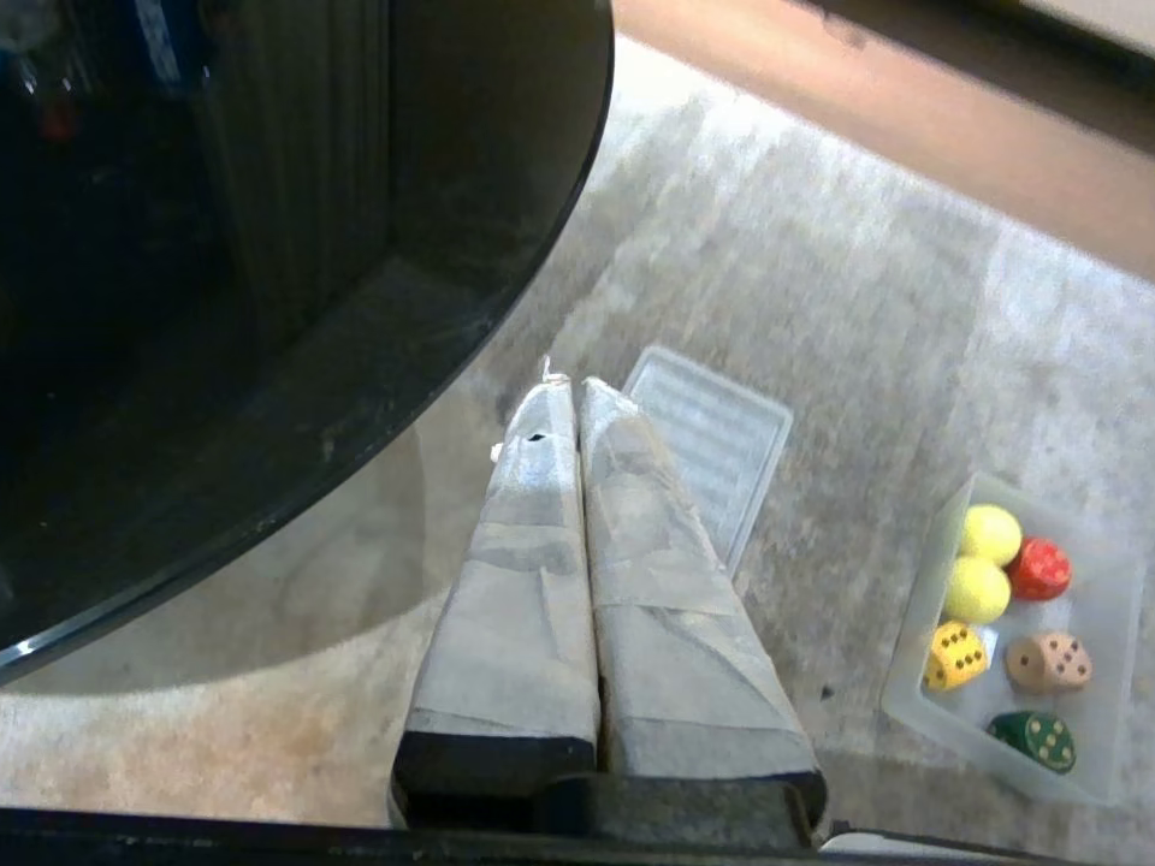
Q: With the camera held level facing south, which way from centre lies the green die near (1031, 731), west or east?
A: West
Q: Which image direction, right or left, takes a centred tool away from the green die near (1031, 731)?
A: Left
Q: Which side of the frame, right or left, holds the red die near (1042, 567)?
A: Right
